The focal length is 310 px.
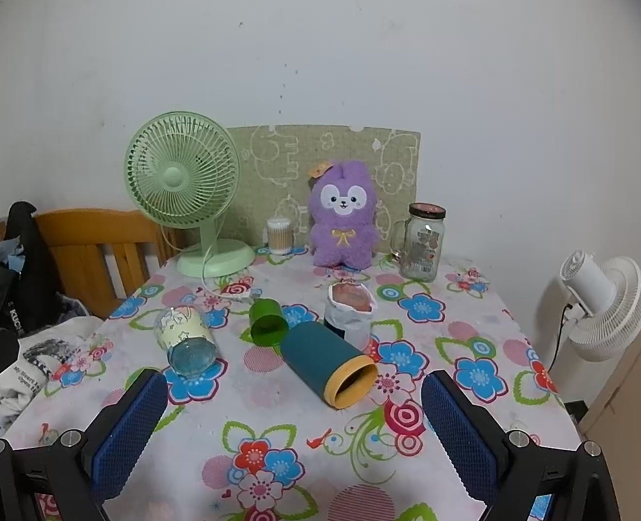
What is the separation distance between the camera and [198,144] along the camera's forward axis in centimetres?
45.3

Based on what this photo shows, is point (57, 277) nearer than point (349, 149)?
No

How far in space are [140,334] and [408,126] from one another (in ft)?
2.147

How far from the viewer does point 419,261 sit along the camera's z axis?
56.8cm

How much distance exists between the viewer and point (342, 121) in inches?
24.14

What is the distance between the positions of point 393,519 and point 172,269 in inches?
24.14

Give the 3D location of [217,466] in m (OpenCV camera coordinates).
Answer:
(-0.095, 0.194, 0.230)

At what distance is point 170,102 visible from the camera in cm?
60.0

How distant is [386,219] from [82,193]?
858 mm

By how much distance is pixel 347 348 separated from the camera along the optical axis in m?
0.321

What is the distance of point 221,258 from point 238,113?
12.98 inches

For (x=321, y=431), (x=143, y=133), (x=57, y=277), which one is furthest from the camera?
(x=57, y=277)

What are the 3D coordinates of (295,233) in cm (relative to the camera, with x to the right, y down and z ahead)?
(-5.8, -6.4, 72.3)

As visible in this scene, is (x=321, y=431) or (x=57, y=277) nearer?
(x=321, y=431)

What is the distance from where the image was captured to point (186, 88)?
0.587 m

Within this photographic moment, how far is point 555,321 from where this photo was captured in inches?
29.79

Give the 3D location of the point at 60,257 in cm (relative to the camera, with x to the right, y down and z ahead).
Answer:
(-85.5, -3.1, 74.8)

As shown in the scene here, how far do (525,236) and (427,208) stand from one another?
0.356 meters

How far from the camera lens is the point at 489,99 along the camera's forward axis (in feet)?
1.823

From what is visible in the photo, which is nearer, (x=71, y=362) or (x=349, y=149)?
(x=71, y=362)

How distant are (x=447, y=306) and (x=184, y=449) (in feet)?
1.493

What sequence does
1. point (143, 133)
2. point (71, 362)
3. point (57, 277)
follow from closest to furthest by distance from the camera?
point (71, 362)
point (143, 133)
point (57, 277)

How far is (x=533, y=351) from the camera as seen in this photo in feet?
1.263
